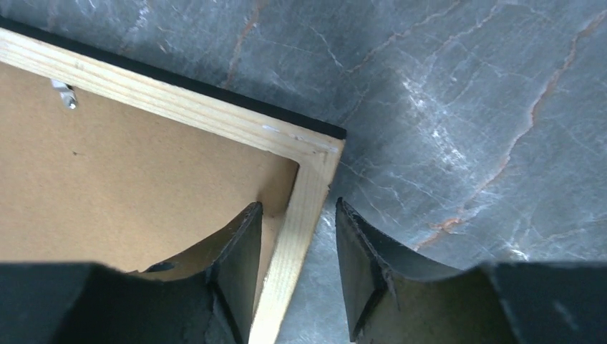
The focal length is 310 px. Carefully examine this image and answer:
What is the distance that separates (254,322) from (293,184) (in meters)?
0.09

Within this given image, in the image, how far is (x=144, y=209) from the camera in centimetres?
16.6

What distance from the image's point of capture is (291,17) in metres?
0.13

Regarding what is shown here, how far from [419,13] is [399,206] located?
0.08 m

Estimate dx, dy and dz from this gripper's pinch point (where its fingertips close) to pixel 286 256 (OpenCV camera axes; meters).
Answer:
(-0.006, 0.024, 0.003)

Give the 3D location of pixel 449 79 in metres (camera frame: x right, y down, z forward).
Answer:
(0.060, -0.039, 0.126)

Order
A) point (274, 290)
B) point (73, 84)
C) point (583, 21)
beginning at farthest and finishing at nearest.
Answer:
point (274, 290) → point (73, 84) → point (583, 21)

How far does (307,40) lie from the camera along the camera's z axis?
131 millimetres

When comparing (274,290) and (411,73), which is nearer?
(411,73)

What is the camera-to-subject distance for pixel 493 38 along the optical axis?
11.9 cm

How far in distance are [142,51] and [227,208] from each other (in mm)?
85

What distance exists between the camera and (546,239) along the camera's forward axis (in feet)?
0.47

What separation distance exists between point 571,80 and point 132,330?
0.524 feet

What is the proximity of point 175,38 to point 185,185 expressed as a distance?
0.230ft

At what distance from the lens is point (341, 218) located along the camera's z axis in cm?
12.4

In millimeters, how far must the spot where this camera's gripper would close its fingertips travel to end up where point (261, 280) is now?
51

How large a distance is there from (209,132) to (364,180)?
0.08 metres

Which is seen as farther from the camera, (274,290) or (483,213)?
(274,290)

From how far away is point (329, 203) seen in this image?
156 millimetres

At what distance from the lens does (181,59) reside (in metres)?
0.14

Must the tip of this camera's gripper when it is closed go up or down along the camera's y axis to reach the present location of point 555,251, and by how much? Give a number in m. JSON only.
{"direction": "down", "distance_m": 0.020}

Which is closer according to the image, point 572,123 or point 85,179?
point 572,123

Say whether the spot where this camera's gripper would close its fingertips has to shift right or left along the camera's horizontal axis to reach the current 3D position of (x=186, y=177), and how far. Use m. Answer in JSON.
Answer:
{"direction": "left", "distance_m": 0.056}

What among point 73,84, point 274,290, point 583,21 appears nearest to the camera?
point 583,21

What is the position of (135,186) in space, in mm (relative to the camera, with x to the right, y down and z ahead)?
(-87, 7, 162)

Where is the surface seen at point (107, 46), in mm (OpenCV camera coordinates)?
(-93, -61, 147)

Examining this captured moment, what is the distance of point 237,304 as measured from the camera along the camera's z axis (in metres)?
0.09
